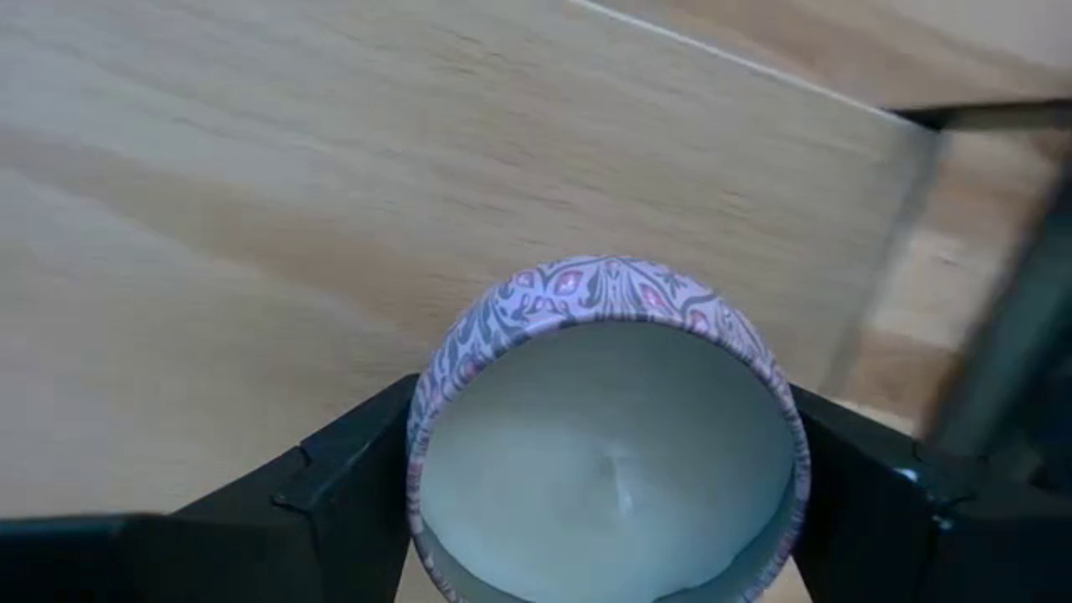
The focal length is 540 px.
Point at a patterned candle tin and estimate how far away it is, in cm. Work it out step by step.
Position in the image: (607, 438)
Endpoints: (407, 429), (803, 429)
Span in the image = 803 - 407 = 396 px
Physical span ≈ 5.8 cm
Depth = focal length · physical span / span in the image = 540 · 5.8 / 396 = 7.9 cm
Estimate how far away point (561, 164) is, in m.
0.25
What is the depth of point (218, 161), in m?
0.23
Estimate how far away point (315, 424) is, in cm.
27.2
